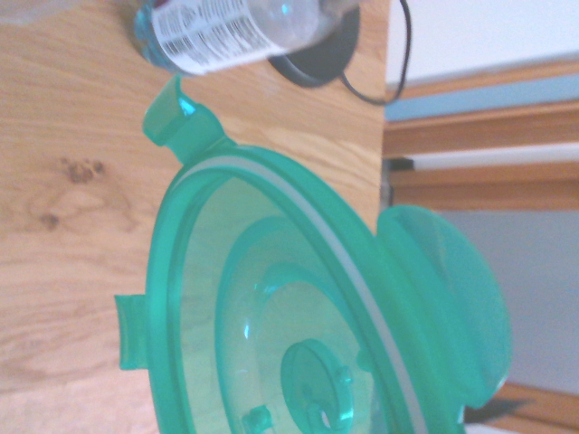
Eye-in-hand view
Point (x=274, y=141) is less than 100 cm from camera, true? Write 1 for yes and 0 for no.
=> 1
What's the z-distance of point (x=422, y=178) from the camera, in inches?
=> It's 68.1 in away.
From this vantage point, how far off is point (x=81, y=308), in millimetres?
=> 386 mm or so.
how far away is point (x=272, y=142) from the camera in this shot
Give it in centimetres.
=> Somewhere near 53.6 cm.
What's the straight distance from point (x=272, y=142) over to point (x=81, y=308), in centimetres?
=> Around 24.0 cm, point to point.
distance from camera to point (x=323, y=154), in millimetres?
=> Around 599 mm.
